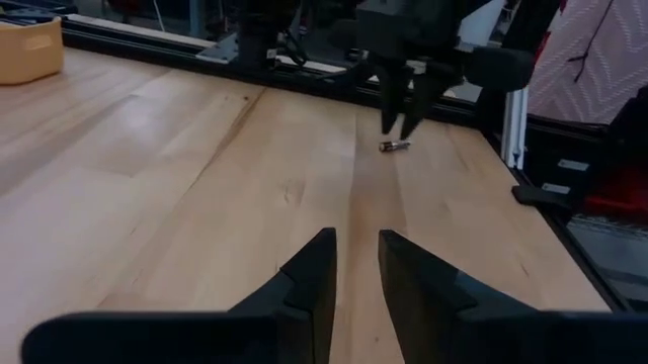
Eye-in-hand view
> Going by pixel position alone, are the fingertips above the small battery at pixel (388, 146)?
no
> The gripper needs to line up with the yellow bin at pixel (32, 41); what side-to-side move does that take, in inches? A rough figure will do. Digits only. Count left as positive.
+13
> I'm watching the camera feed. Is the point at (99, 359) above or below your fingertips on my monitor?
below
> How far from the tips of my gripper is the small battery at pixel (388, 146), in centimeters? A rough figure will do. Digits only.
29
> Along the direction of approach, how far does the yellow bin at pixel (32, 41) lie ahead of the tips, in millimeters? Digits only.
291
